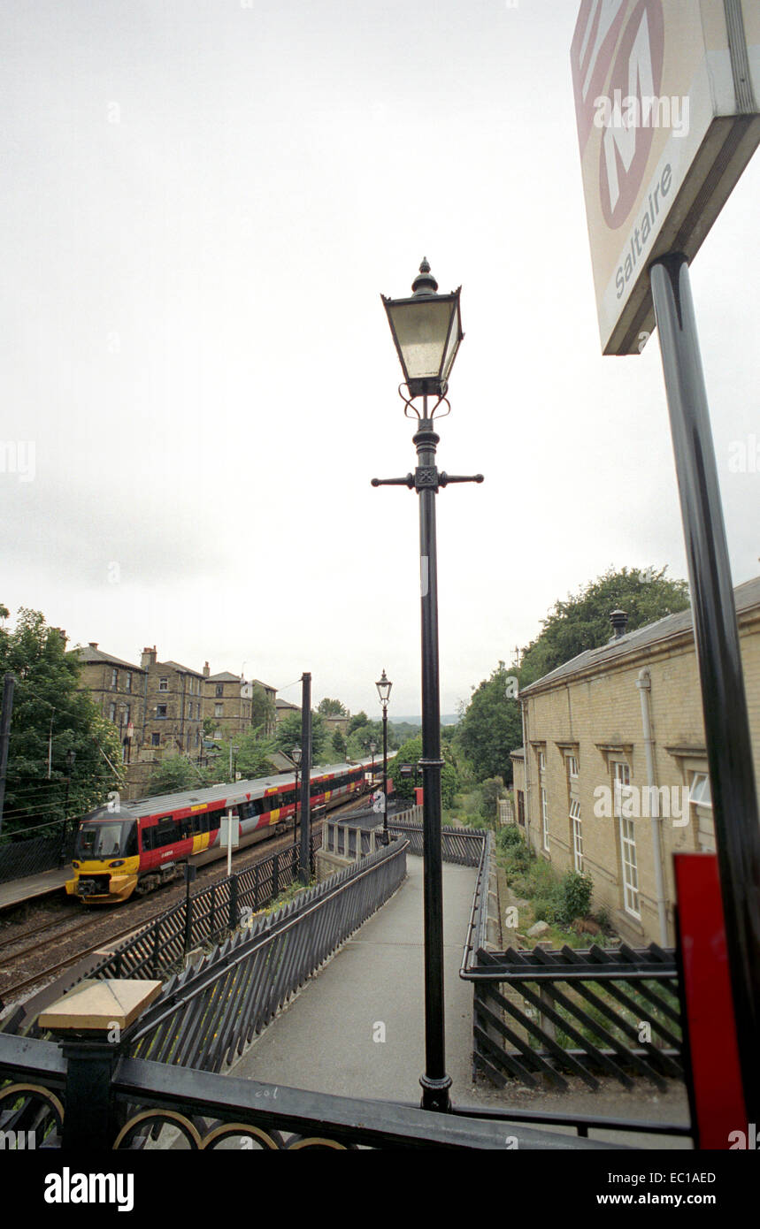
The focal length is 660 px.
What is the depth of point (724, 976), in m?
1.705
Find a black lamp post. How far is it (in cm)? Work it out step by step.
Location: (428, 377)
Opposite edges: (422, 265), (434, 1108)
Apparent size = √((434 − 422)² + (1108 − 265)²) = 843 px
True size ≈ 420.0 cm
Distance = focal length × true size / apparent size = 660 × 420.0 / 843 = 328.8 cm
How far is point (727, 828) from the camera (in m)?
1.751
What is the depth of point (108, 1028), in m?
2.790
